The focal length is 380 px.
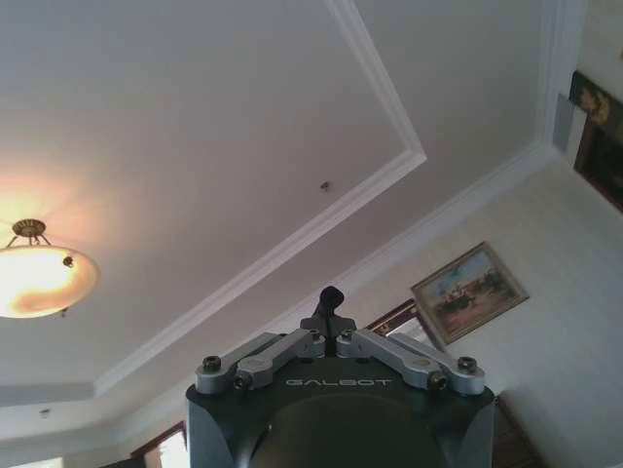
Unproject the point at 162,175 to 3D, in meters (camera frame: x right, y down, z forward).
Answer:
(-0.814, -0.346, 2.148)

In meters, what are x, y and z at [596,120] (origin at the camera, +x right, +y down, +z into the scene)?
(1.871, -0.756, 2.440)

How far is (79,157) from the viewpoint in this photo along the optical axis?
1.85 metres

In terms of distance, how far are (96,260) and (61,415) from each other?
7.890ft

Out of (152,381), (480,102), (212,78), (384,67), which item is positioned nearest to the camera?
(212,78)

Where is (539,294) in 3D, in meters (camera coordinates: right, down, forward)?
(1.920, 0.473, 3.117)

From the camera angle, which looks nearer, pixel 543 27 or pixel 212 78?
pixel 212 78

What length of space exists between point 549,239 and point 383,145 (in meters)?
1.69

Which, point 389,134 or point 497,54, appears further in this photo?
point 389,134

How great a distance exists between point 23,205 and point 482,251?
3.38m

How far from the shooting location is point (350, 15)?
5.796ft

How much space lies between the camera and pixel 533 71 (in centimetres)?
259.7

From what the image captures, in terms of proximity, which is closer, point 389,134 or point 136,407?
point 389,134

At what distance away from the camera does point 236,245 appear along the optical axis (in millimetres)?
2954

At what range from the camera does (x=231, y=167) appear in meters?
2.31

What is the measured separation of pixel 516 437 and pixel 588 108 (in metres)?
2.22

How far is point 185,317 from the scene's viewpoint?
348.4 cm

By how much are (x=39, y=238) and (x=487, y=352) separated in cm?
333.3

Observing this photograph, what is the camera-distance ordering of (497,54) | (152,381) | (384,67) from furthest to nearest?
(152,381) > (497,54) > (384,67)

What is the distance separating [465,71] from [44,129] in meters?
2.30

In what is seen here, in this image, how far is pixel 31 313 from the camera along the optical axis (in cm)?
192.8

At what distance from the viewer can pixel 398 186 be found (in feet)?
9.99

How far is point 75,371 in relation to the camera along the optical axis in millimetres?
3457
